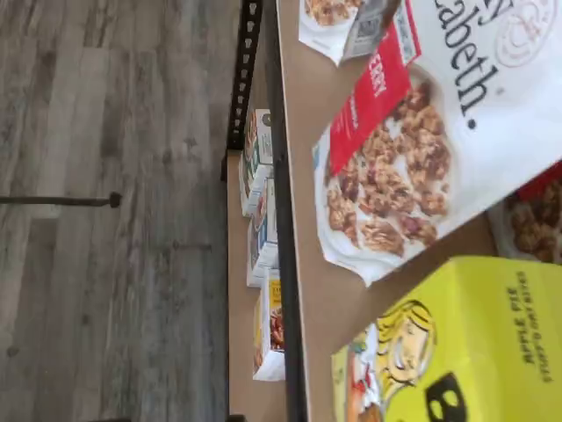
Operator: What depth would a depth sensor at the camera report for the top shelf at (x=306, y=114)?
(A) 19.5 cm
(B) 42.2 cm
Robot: B
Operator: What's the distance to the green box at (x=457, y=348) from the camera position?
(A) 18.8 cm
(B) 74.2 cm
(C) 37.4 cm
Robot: A
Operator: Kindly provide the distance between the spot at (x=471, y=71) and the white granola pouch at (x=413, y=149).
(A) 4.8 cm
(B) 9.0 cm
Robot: A
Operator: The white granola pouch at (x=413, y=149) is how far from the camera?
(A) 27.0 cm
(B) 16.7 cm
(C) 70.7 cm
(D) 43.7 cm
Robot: A
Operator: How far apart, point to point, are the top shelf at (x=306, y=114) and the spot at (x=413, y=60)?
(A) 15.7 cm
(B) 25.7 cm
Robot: A
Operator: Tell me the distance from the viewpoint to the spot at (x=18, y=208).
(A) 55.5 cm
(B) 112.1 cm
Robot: B
